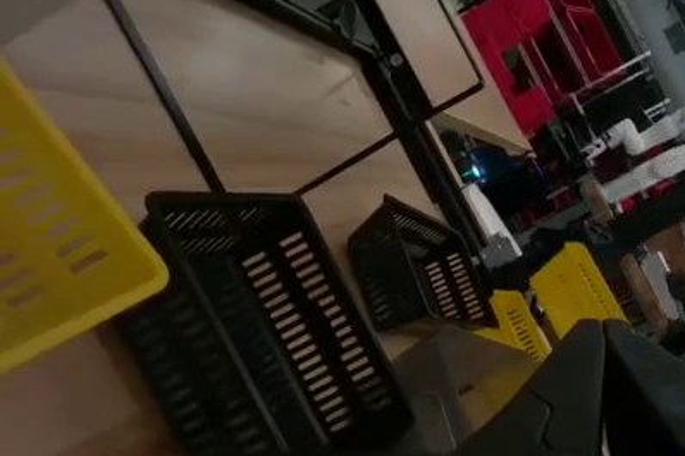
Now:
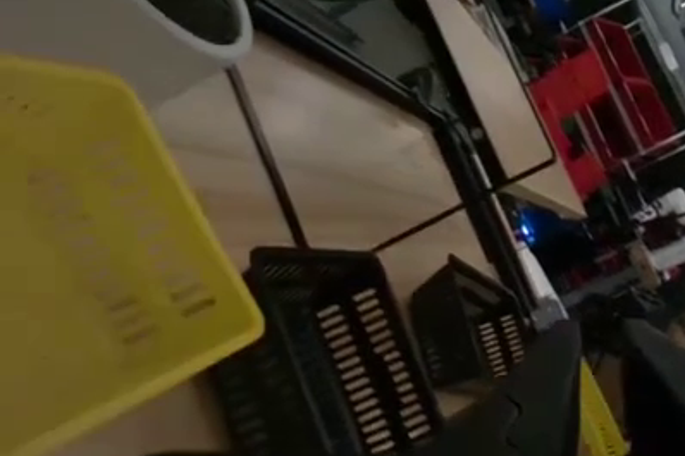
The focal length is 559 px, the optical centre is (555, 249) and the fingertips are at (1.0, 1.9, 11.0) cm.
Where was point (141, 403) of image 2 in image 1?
[30, 361]
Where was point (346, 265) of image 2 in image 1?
[264, 209]
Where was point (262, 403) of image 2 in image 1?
[181, 358]
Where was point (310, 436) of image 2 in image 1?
[236, 386]
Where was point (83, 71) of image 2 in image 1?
out of view
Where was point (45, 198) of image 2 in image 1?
out of view
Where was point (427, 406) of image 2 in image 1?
[369, 349]
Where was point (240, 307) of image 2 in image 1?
[137, 257]
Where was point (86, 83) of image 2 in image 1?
out of view
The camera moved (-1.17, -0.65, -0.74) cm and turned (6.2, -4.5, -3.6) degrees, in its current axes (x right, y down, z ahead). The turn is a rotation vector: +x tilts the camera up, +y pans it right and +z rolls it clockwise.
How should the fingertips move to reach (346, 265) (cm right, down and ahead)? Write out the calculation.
Match in image 1: (264, 209)
Lens distortion: small
Without the rotation = (264, 209) rotated by (-6.2, 4.5, 3.6) degrees = (320, 254)
Parallax in x = 320 - 346 = -26 px
Pixels from centre = 320 - 555 = -235 px
Depth = (focal length × move right - pixels from centre × move ahead) / parallax = (559 × (-1.17) - (-235) × (-0.74)) / (-26) = (-654.03 - 173.9) / (-26) = -827.93 / (-26) = 31.8 cm
Right of the camera = (x - centre x) × depth / focal length = (346 - 555) × 31.8 / 559 = -11.9 cm
Down from the camera = (y - centre y) × depth / focal length = (265 - 249) × 31.8 / 559 = 0.9 cm
From the fingertips = (right, down, depth) - fingertips = (-11.9, 0.9, 31.8) - (1.0, 1.9, 11.0) = (-12.9, -1.0, 20.8) cm
Between the fingers? no
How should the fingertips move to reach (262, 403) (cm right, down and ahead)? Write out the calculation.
Match in image 1: (181, 358)
Lens distortion: small
Without the rotation = (181, 358) rotated by (-6.2, 4.5, 3.6) degrees = (226, 393)
Parallax in x = 226 - 262 = -36 px
Pixels from centre = 226 - 555 = -329 px
Depth = (focal length × move right - pixels from centre × move ahead) / parallax = (559 × (-1.17) - (-329) × (-0.74)) / (-36) = (-654.03 - 243.46) / (-36) = -897.49 / (-36) = 24.9 cm
Right of the camera ≈ -13.2 cm
Down from the camera ≈ 6.9 cm
From the fingertips = (right, down, depth) - fingertips = (-13.2, 6.9, 24.9) - (1.0, 1.9, 11.0) = (-14.2, 5.0, 13.9) cm
Between the fingers? no
